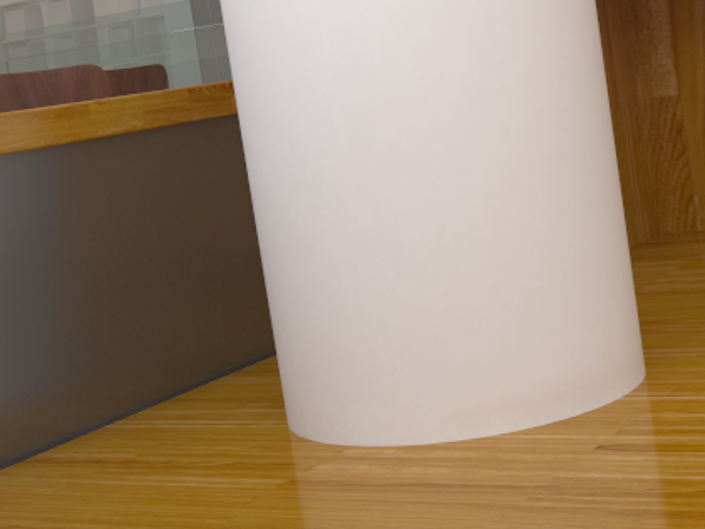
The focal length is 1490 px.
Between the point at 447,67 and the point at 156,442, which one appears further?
the point at 156,442

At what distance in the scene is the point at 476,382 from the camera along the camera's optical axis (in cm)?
156

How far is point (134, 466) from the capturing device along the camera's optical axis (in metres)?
1.68

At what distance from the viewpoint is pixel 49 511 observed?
155cm

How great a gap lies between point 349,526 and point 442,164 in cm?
40

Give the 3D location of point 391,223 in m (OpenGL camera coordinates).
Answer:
(0.04, 0.04, -1.54)

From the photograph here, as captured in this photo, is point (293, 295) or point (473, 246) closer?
point (473, 246)

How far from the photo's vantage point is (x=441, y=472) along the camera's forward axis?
146 centimetres

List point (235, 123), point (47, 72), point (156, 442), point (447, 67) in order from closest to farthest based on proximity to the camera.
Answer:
point (447, 67) < point (156, 442) < point (235, 123) < point (47, 72)

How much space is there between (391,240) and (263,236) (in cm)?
20

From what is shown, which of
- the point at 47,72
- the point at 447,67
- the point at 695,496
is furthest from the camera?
the point at 47,72

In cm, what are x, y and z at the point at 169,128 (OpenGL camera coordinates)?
(-25, 19, -206)

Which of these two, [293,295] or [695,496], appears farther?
[293,295]

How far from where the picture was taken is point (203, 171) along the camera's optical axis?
212 cm

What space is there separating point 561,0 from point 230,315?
79cm

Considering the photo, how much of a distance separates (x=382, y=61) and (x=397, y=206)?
0.15 m

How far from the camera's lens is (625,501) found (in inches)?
50.3

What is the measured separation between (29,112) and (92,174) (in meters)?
0.14

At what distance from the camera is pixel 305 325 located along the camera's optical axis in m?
1.63

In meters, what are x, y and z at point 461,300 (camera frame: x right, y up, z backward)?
(0.11, -0.04, -1.55)

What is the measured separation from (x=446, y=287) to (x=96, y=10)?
16.7 metres

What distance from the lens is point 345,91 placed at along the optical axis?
1.53m

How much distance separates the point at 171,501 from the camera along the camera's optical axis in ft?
4.97
